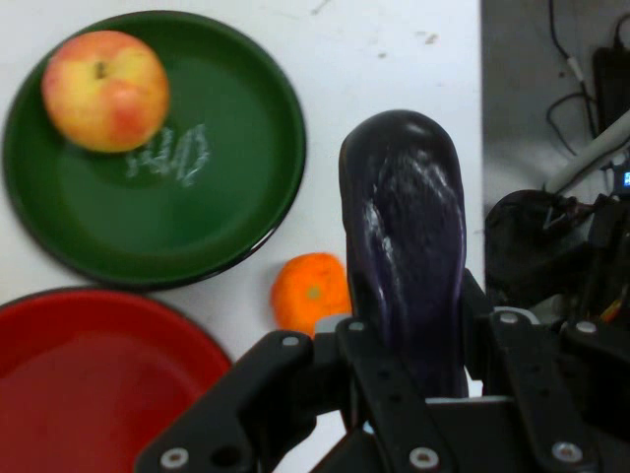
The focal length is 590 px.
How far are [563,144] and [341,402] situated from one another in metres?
1.09

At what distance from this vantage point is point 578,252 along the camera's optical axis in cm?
80.2

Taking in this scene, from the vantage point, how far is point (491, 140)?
1100 millimetres

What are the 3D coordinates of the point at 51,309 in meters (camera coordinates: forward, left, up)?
(0.399, 0.175, -0.049)

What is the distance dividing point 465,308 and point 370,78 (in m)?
0.38

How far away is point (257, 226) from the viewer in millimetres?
441

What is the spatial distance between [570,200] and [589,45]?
43.0cm

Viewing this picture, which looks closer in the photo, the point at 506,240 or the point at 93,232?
the point at 93,232

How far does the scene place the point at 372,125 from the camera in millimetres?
178

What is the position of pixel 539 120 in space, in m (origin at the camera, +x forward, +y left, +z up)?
(1.124, -0.420, 0.216)

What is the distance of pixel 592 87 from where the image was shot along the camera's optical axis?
1156 mm

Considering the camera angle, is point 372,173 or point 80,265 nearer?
point 372,173

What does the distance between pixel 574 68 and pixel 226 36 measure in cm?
90.3

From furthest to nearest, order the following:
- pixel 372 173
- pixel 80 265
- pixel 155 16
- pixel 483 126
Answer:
pixel 483 126, pixel 155 16, pixel 80 265, pixel 372 173

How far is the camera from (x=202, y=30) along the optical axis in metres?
0.48

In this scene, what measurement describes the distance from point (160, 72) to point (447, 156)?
316 millimetres

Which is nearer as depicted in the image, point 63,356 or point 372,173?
point 372,173

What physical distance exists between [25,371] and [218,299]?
0.14 metres

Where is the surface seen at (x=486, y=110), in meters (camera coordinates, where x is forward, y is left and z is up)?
(1.116, -0.319, 0.233)

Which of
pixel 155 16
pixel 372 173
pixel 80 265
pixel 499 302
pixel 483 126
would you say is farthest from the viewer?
pixel 483 126

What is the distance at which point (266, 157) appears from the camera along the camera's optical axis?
46.8cm

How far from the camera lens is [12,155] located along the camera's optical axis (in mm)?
432

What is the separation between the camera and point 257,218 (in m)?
0.45
